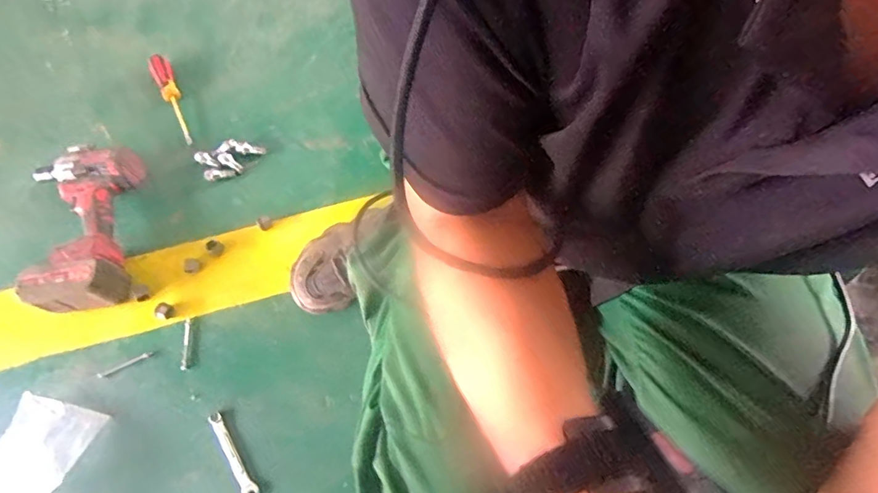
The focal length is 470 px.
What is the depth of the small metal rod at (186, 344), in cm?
66.8
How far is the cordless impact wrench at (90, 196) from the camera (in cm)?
71.2
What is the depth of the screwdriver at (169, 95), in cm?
83.2
